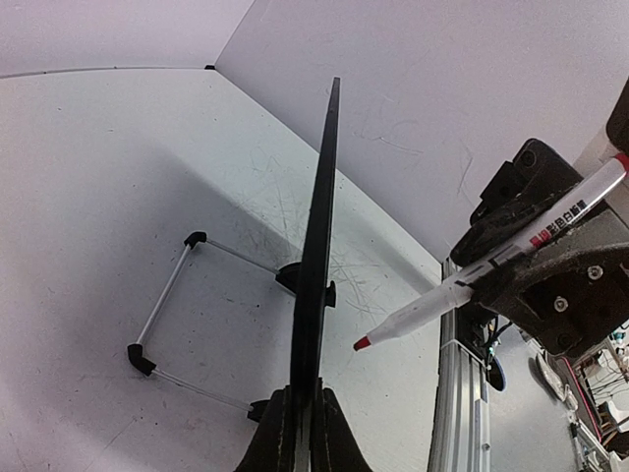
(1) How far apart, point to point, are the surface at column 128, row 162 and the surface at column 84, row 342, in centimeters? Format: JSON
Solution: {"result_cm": 22.4}
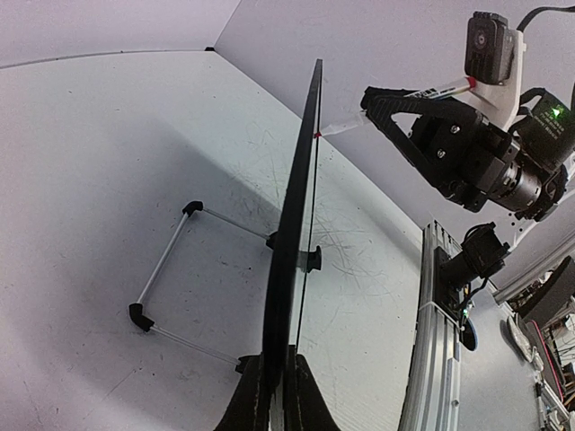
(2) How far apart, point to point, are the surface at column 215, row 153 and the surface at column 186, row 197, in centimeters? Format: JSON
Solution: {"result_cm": 11.3}
